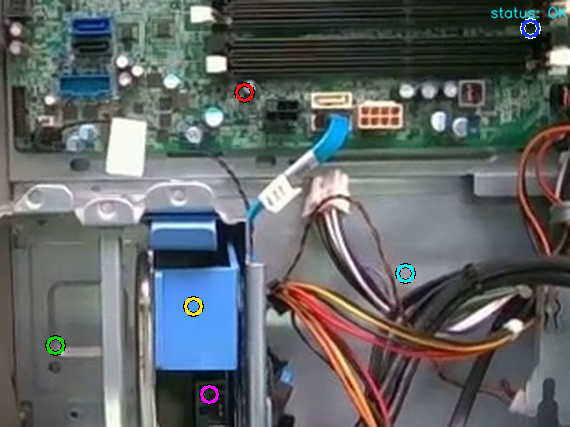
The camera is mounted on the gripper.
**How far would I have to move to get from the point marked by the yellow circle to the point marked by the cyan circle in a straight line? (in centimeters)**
18.3 cm

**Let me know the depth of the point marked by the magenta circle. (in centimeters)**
19.2 cm

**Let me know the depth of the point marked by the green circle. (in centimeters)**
33.3 cm

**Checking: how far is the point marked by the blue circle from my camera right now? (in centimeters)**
33.3 cm

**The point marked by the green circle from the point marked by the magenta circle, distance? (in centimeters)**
16.8 cm

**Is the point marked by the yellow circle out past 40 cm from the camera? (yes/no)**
No

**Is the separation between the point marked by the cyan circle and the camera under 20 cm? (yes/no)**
No

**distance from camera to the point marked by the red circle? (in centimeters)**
31.7 cm

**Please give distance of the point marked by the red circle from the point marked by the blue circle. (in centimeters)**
12.6 cm

